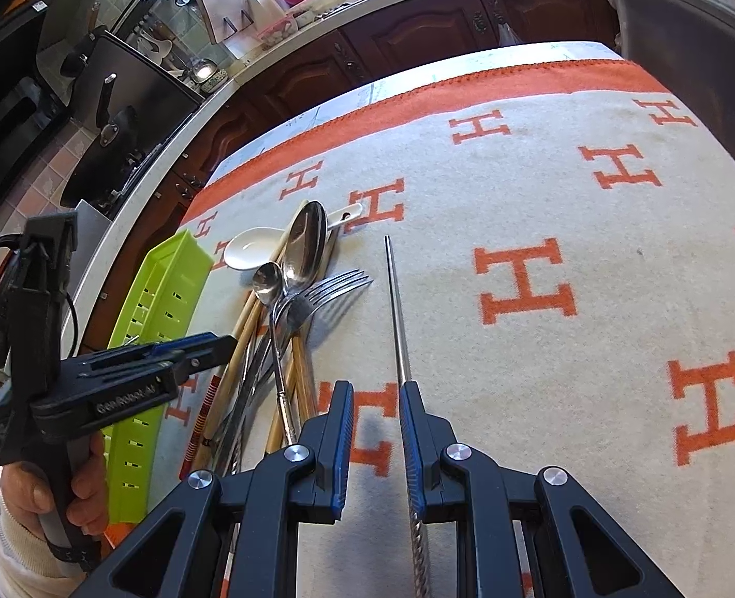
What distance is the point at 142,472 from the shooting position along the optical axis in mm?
200

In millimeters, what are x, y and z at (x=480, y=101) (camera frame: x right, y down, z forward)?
(100, -179, 234)

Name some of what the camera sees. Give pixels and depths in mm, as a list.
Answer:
- tray [169, 290]: 257 mm
- lone metal chopstick [396, 312]: 168 mm

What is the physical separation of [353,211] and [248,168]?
0.889ft

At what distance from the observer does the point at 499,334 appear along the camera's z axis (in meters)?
0.136

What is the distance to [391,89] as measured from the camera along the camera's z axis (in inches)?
13.33

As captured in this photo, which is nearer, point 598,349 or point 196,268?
point 598,349

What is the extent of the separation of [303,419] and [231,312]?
12.9cm

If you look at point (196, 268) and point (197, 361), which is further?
point (196, 268)

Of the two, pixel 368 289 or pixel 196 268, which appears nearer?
pixel 368 289

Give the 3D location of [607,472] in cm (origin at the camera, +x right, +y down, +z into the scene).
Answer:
(9.4, 6.6, 8.3)

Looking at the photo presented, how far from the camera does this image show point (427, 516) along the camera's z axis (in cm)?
6.4

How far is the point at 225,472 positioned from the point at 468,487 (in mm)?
166

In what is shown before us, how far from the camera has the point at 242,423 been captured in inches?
7.08

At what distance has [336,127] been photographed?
33.1 cm

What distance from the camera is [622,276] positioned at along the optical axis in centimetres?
11.6

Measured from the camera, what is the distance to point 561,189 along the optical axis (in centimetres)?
15.5

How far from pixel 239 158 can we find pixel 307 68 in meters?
0.473
